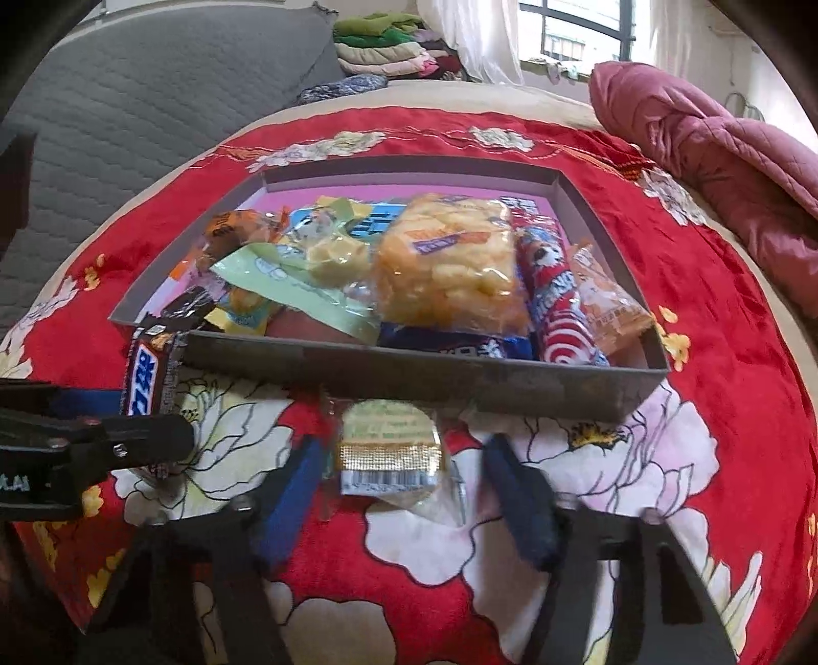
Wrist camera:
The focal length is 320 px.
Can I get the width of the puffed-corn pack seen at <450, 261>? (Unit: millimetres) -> Approximately 46 mm
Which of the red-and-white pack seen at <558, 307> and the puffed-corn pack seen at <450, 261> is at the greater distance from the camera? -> The red-and-white pack
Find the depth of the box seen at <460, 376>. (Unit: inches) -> Approximately 4.2 in
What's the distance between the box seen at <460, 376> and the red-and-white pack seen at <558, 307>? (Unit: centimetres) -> Approximately 5.3 cm
